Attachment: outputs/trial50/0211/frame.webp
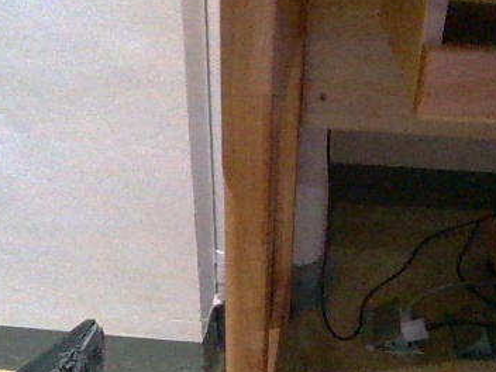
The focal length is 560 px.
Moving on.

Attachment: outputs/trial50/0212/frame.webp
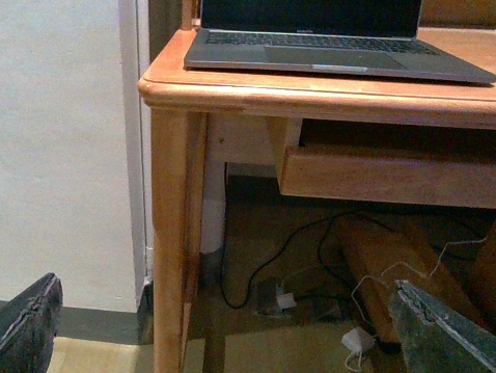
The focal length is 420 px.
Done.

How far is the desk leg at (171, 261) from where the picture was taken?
49.2 centimetres
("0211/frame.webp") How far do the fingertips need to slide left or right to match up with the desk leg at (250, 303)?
left 3.2 centimetres
